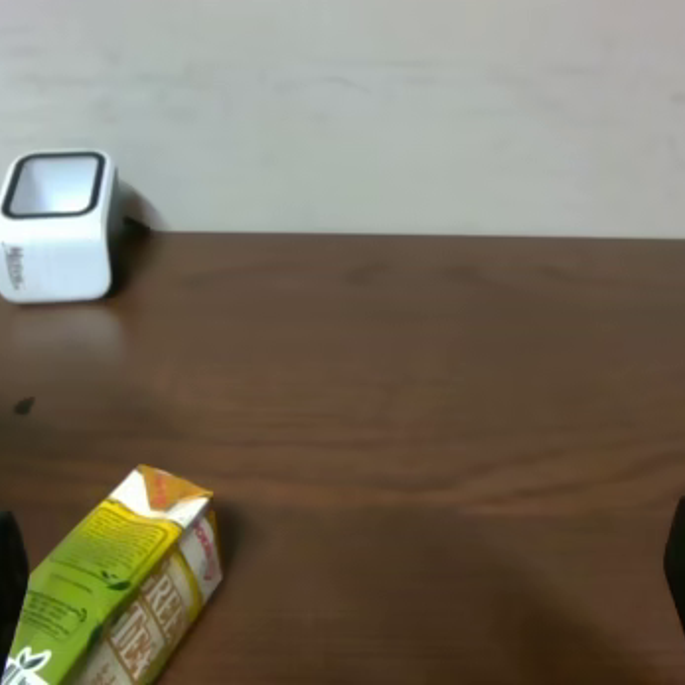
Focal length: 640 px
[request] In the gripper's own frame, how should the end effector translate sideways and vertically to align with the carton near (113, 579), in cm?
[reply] Left: 7.4 cm; down: 9.5 cm
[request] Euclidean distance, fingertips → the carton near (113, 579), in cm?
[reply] 14.8 cm
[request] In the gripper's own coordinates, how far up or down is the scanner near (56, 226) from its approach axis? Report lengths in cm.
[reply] Down: 5.6 cm
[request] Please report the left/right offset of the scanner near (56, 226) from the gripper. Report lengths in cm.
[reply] Left: 20.7 cm
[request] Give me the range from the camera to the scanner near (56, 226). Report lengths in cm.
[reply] 47.0 cm
